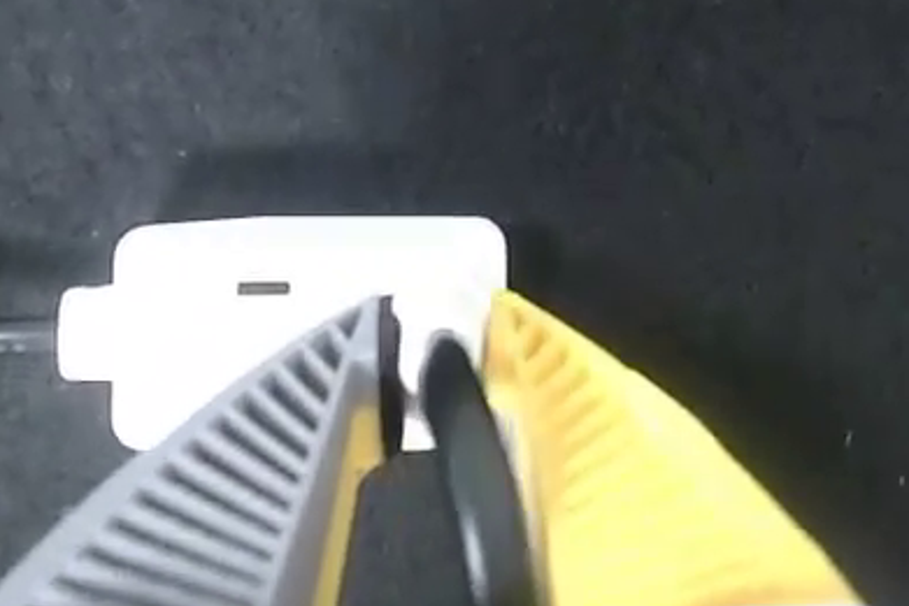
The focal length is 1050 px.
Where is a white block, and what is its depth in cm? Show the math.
Position in the image: (212, 316)
Edges: (58, 358), (506, 252)
Apparent size = sqrt((506 - 58)^2 + (358 - 252)^2) = 460 px
Actual size ≈ 5.5 cm
Depth = focal length * actual size / apparent size = 1050 * 5.5 / 460 = 12.6 cm
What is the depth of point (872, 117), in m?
0.127
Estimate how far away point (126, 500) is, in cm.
9.2
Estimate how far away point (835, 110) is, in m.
0.127
